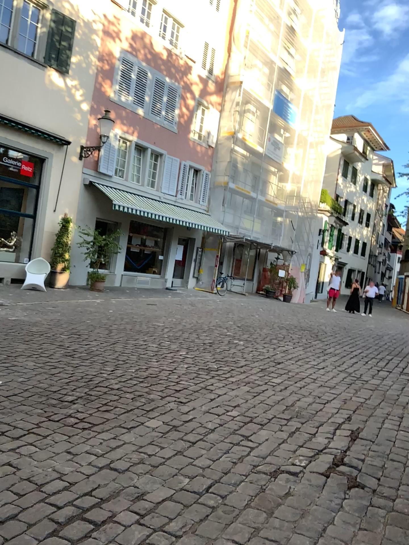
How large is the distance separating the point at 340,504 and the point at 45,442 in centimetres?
189

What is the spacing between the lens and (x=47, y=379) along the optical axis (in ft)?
14.7

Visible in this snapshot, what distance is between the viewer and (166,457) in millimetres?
2936

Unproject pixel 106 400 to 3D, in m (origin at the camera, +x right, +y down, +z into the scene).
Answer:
(-0.86, 1.18, 4.01)

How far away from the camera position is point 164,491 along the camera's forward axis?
250cm

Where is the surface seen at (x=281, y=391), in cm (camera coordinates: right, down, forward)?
(82, 133, 484)

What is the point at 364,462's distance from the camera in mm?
3113

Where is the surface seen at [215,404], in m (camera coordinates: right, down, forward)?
(0.10, 1.27, 4.18)

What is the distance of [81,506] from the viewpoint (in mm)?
2293

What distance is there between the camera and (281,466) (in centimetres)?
294

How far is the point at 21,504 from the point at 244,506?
1140 millimetres

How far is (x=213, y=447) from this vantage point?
317 centimetres

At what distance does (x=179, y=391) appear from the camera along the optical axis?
4.50 m

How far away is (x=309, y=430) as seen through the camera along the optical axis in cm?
369
